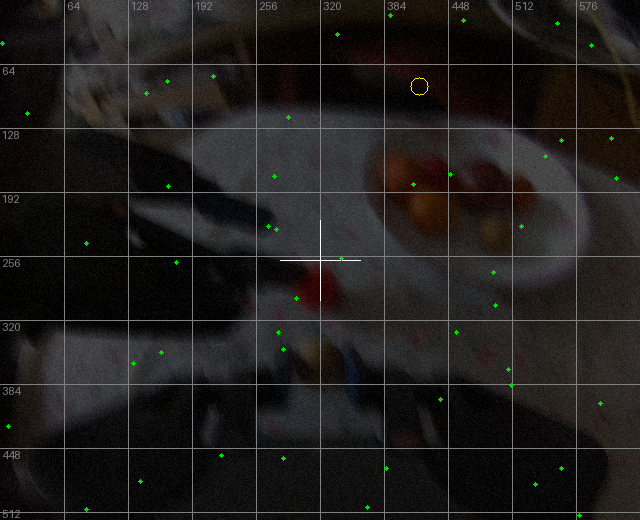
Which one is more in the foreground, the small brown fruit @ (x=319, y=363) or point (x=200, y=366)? small brown fruit @ (x=319, y=363)
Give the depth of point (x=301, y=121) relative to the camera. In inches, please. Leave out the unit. 12.2
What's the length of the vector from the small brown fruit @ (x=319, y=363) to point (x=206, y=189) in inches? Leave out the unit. 4.4
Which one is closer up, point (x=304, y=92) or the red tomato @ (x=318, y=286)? red tomato @ (x=318, y=286)
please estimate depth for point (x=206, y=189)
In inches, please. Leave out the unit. 6.0
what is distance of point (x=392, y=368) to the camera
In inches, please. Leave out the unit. 3.9
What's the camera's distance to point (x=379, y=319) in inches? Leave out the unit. 7.3
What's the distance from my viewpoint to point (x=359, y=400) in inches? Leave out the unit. 3.8
